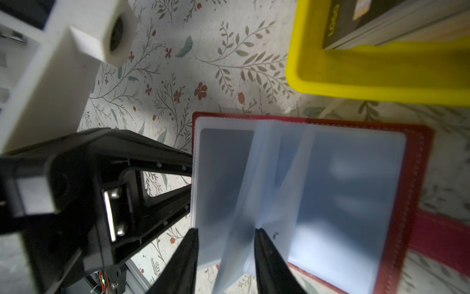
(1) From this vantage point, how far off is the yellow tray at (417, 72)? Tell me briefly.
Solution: 0.084 m.
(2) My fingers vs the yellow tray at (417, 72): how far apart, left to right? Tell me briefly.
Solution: 0.096 m right, approximately.
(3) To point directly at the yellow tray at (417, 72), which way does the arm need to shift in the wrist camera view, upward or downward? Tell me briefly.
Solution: Direction: up.
